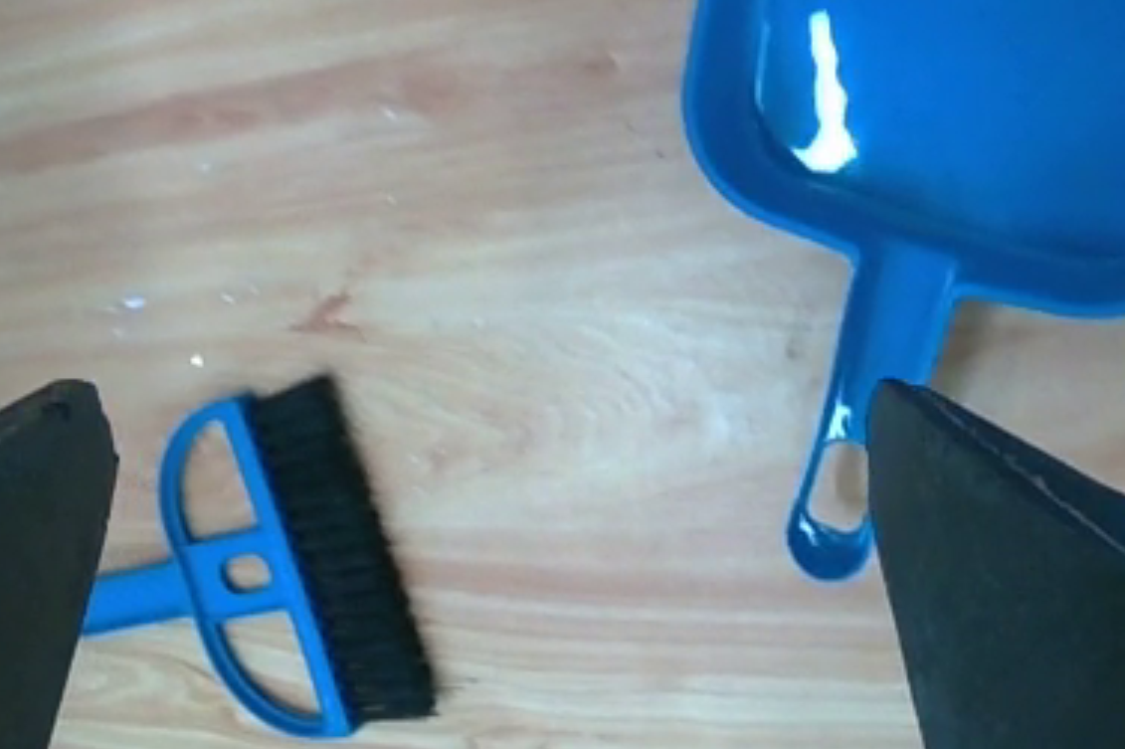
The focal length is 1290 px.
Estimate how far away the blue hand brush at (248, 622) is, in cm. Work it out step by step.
Actual size ≈ 10.1 cm
Opposite edges: (181, 427), (286, 731)
Apparent size = √((286 - 181)² + (731 - 427)²) = 322 px
Depth = focal length × actual size / apparent size = 1290 × 10.1 / 322 = 40.5 cm
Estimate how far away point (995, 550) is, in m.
0.111
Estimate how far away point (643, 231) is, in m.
0.322
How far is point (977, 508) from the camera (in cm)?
11.5
